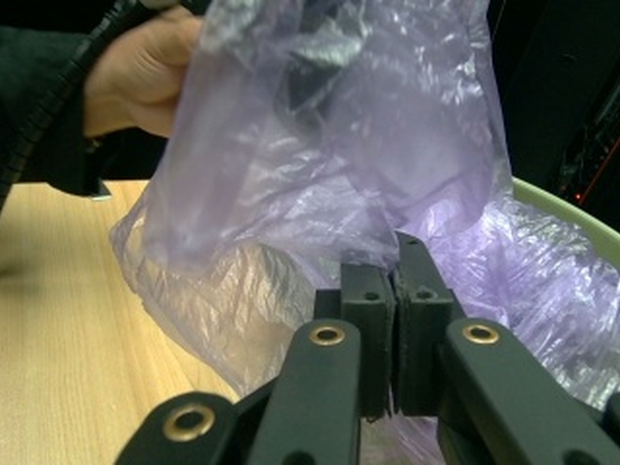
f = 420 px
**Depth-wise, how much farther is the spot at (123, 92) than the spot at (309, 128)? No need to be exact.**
About 138 mm.

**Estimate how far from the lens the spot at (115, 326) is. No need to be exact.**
About 352 mm.

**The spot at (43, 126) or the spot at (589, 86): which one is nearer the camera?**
The spot at (43, 126).

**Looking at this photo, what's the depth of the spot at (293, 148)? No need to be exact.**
About 132 mm.

